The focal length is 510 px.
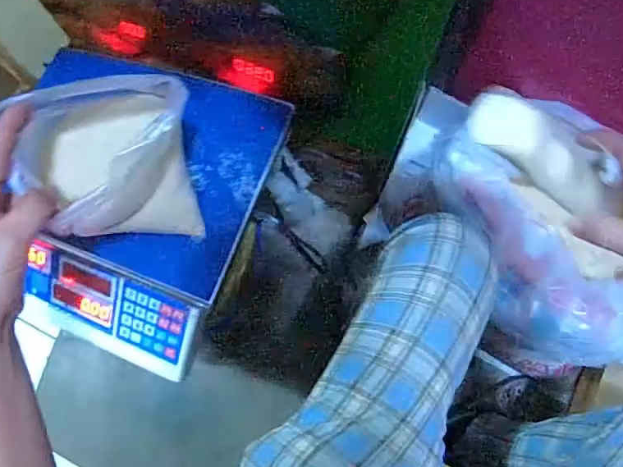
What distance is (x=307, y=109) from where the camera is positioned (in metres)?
0.69

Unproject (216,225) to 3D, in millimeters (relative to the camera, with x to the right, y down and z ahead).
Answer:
(-91, -8, 481)

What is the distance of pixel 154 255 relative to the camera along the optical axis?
1.538 feet

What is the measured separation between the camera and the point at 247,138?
502mm

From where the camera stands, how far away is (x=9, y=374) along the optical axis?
276 millimetres

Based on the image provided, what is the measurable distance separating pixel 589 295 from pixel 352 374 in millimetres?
325

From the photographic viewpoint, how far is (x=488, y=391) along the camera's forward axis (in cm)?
79.2

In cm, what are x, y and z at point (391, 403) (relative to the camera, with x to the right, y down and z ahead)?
(7.0, 14.0, 40.4)

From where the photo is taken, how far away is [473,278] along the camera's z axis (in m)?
0.43

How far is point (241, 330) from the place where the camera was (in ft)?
2.71

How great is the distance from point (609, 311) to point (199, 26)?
629 mm

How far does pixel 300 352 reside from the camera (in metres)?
0.85

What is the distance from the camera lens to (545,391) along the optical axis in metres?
0.78

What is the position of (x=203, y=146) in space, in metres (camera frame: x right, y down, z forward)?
(-0.107, -0.089, 0.497)
